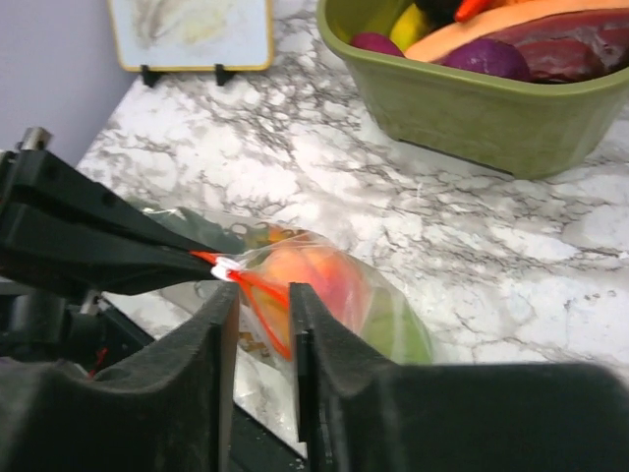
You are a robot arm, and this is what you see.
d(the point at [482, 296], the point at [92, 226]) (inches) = 13.7
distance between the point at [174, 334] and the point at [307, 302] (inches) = 1.6
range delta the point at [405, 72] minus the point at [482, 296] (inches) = -3.1
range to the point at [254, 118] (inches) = 23.4
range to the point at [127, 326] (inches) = 21.0
